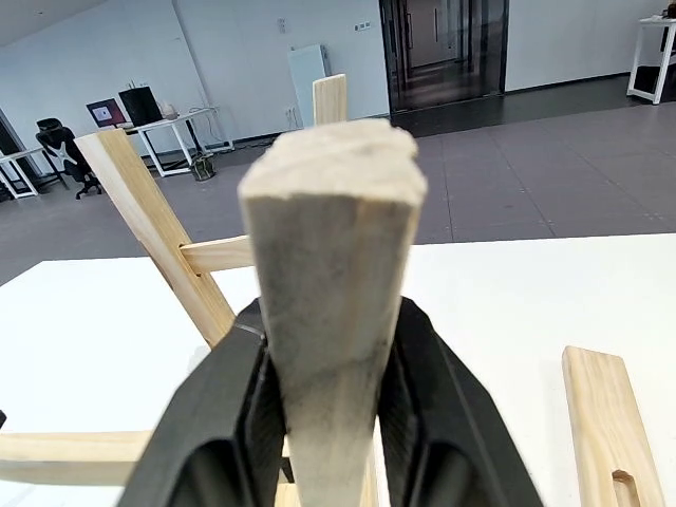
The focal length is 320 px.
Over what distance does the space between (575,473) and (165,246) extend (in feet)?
0.88

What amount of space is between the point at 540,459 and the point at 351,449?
0.18 m

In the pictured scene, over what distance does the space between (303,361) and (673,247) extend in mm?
431

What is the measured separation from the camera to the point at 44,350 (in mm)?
411

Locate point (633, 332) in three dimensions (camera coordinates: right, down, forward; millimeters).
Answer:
(235, 47, 253)

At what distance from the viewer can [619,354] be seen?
240mm

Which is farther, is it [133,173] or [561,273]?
[561,273]

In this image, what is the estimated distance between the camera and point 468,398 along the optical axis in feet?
0.19

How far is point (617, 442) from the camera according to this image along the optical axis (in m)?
0.18

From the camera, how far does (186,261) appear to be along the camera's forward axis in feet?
0.60

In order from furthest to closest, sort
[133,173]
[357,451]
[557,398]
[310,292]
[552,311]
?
[552,311]
[557,398]
[133,173]
[357,451]
[310,292]

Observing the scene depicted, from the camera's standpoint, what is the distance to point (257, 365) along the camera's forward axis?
6.1 centimetres

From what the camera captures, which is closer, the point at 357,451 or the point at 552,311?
the point at 357,451

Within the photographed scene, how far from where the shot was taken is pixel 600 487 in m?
0.17

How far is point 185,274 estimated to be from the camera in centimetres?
18.2

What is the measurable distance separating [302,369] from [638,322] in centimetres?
32.0

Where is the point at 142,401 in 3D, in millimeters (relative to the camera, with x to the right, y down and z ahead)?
(-185, 123, 305)

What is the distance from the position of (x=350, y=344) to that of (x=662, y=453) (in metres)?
0.24

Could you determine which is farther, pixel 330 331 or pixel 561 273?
pixel 561 273

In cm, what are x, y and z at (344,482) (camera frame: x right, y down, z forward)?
(0.2, 6.0, 9.1)

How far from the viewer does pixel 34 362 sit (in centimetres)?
39.1

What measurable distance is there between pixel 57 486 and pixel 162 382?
10.5 cm

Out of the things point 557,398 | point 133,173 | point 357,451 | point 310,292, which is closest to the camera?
point 310,292
